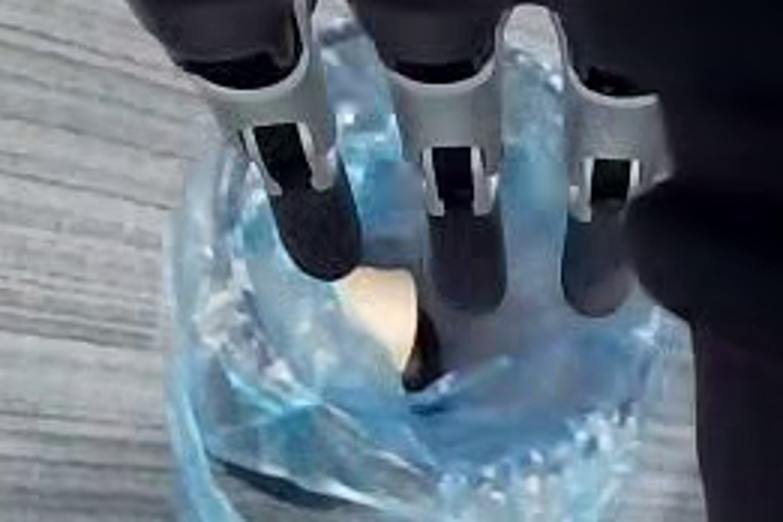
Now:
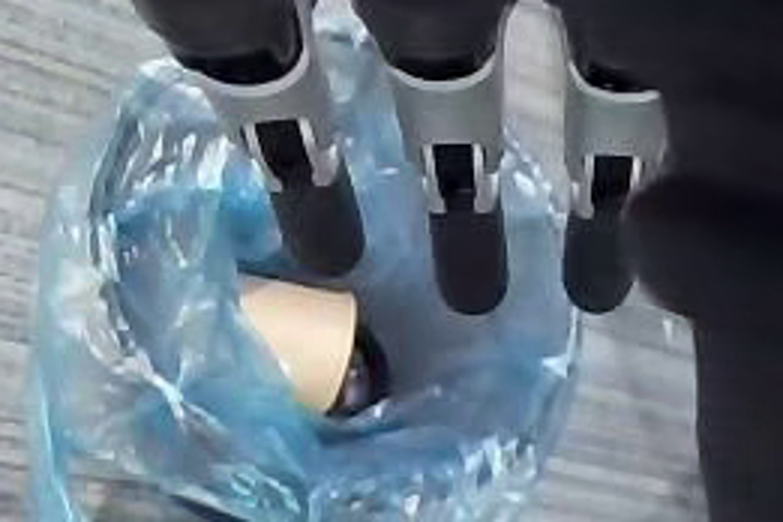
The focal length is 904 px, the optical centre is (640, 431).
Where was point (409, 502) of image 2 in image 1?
[530, 480]
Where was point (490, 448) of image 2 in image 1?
[596, 422]
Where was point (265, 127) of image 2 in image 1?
on the gripper
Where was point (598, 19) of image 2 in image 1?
on the gripper
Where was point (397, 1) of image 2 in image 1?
on the gripper
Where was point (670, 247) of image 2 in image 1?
on the gripper
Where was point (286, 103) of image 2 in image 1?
on the gripper
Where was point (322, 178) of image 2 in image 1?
on the gripper
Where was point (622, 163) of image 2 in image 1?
on the gripper
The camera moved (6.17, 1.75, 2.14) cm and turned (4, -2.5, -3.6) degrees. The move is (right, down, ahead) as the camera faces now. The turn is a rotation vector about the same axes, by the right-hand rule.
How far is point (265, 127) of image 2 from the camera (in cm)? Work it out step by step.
In image 1: it moves with the camera, so can't triangulate
Depth ≈ 14.9 cm
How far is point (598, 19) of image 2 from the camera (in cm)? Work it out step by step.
In image 1: it moves with the camera, so can't triangulate
Depth ≈ 6.9 cm
